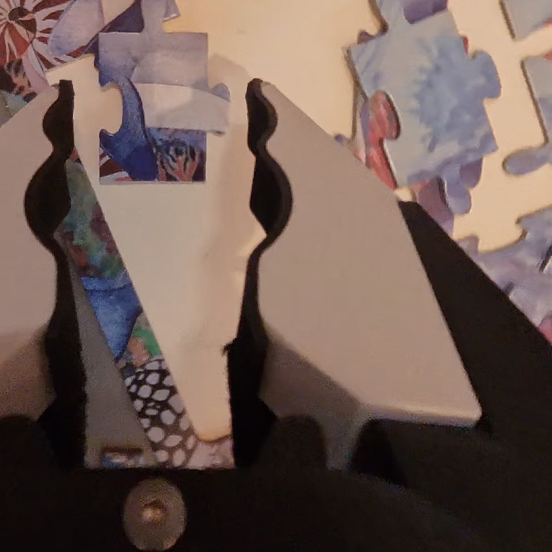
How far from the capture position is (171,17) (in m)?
0.153

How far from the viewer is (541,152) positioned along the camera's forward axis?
193 mm

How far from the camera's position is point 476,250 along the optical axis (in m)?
0.201

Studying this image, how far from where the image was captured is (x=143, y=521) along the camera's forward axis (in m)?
0.057

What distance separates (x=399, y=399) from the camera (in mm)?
73

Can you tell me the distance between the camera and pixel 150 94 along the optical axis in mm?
160

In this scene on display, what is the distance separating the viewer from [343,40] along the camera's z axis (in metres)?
0.169

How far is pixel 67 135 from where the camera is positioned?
11.8cm
